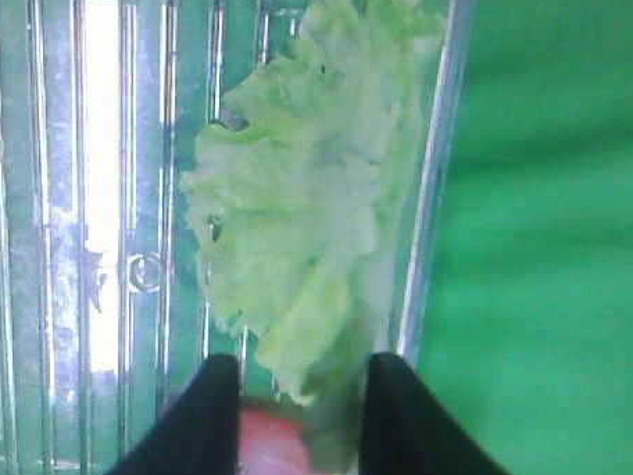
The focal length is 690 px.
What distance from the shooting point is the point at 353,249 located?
18.9 centimetres

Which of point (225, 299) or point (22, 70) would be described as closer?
point (22, 70)

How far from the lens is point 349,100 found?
177 mm

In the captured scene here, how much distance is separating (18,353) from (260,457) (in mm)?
75

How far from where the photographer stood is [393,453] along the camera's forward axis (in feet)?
0.31

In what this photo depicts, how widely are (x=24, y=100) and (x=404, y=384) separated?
12.5 cm

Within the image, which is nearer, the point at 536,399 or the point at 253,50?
the point at 253,50

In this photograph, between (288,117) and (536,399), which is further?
(536,399)

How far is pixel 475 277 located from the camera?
19.3 cm

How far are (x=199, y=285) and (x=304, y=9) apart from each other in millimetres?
79

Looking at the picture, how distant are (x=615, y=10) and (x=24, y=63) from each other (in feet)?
0.48

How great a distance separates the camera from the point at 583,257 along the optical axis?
0.630 ft

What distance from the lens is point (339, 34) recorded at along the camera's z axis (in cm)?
17.1

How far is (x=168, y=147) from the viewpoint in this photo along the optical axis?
180 mm

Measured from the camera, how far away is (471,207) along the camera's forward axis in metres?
0.19

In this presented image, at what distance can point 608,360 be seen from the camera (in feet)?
0.66

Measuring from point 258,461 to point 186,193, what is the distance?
81 millimetres

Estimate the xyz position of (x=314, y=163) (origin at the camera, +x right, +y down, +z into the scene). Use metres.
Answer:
(-0.001, -0.020, 0.182)

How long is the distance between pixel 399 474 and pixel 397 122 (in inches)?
4.16

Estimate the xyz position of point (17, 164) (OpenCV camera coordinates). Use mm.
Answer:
(-78, -19, 180)

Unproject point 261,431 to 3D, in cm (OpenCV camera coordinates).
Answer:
(-1.6, 5.6, 20.1)
